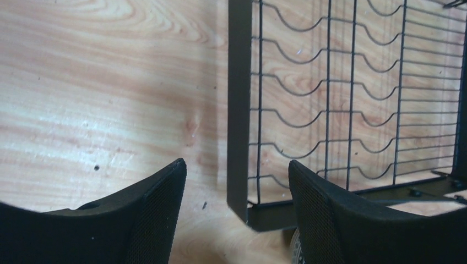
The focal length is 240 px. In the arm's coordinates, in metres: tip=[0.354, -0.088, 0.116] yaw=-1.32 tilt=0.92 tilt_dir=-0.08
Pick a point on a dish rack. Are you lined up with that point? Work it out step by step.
Dish rack: at (347, 98)
Going straight down, the gripper lands at: (198, 149)
Offset right in the picture: about 0.202 m
Offset up in the picture: about 0.066 m
Picture right, in the arm's axes = (cos(yaw), sin(yaw)) = (cos(-1.32), sin(-1.32)) = (0.248, -0.969)
Picture up, in the arm's axes = (-sin(yaw), cos(yaw)) = (0.969, 0.248)
Move = offset right * picture right + offset up * picture up = 0.202 * (0.248, -0.969) + 0.066 * (0.969, 0.248) = (0.114, -0.179) m
Target = tip + move = (0.354, -0.088) + (0.114, -0.179) = (0.468, -0.267) m
Distance to move = sqrt(0.114^2 + (-0.179)^2) = 0.212 m
Lined up (within 0.02 m)? 0.212 >= 0.02, so no
